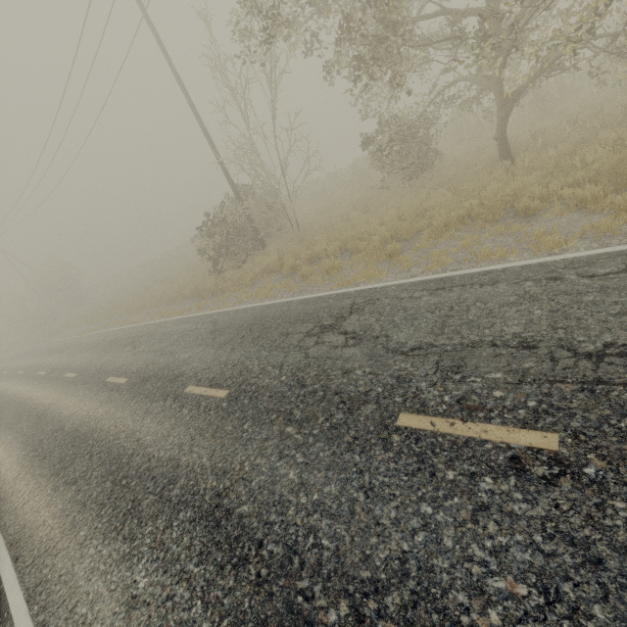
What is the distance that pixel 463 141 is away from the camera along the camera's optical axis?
15.9 metres

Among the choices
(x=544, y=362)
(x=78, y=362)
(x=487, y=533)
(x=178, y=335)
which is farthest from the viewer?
(x=78, y=362)

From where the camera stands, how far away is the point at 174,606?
3.12 meters

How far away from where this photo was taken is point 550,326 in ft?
12.7

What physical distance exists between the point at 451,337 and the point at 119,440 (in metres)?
6.62

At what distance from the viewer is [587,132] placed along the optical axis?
371 inches

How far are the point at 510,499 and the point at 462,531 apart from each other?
0.47 m

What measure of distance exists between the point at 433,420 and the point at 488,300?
243 centimetres

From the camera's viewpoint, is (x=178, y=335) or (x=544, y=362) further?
(x=178, y=335)

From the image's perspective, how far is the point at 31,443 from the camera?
854 centimetres

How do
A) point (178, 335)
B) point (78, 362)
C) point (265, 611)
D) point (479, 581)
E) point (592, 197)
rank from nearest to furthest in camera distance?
point (479, 581) → point (265, 611) → point (592, 197) → point (178, 335) → point (78, 362)

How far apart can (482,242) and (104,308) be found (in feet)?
105

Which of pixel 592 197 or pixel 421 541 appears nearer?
pixel 421 541

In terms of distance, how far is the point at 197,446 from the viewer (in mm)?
5039

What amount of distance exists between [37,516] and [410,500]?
21.8 ft

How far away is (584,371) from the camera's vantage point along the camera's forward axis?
3.18 metres

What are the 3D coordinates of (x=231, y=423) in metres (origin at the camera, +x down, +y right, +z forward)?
(1.80, -1.34, 5.12)

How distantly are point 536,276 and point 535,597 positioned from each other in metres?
4.24

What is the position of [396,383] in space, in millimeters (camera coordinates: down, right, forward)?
(941, 1112, 4211)

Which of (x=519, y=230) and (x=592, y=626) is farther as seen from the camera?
(x=519, y=230)

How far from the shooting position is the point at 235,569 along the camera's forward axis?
313 centimetres

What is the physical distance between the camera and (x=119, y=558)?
394cm

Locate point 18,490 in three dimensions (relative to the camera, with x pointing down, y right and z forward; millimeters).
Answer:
(3790, -6330, 6719)
